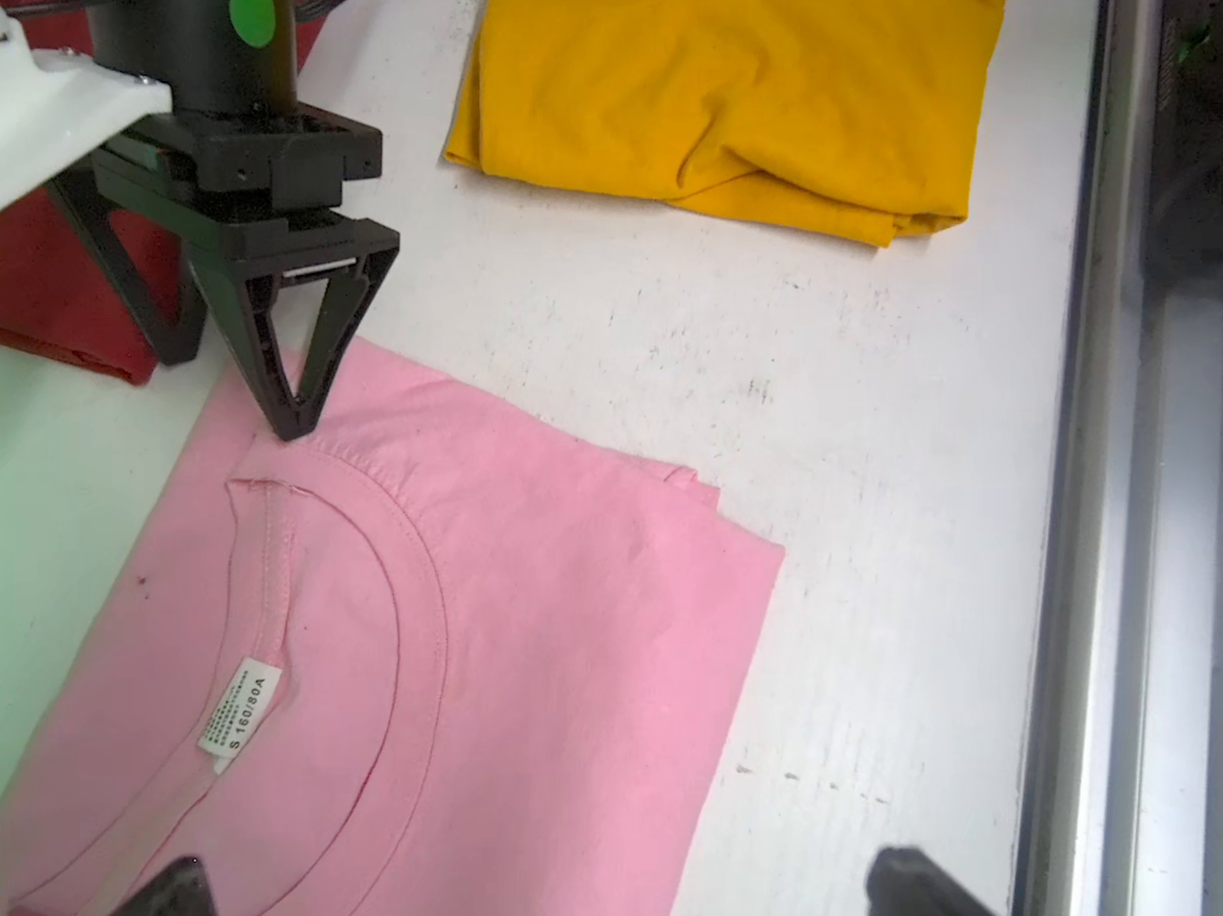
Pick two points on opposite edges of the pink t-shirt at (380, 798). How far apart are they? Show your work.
Real span ~ 23.1 cm
Opposite edges: (69, 676), (668, 911)
Span in the image = sqrt((668 - 69)**2 + (911 - 676)**2) = 643 px
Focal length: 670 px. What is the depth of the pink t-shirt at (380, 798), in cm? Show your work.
Distance = focal length * real span / span in the image = 670 * 23.1 / 643 = 24.1 cm
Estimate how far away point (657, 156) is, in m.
0.284
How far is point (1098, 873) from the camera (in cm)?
21.9
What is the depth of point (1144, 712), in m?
0.230
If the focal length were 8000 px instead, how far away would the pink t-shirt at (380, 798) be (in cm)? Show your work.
Distance = focal length * real span / span in the image = 8000 * 23.1 / 643 = 287.4 cm
